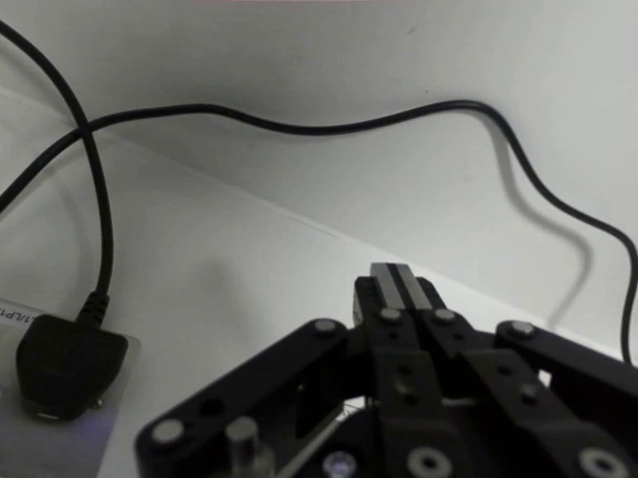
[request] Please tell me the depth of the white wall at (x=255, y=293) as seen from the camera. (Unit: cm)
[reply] That's 34.1 centimeters.
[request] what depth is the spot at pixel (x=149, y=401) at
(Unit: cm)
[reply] About 25.6 centimeters.
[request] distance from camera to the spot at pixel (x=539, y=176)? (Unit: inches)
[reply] 14.9 inches, roughly.
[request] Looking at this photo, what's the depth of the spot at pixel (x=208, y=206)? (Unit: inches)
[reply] 14.4 inches, roughly.
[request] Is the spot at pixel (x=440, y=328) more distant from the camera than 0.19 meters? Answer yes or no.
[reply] No.
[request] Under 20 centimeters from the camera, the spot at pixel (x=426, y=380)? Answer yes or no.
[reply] Yes.
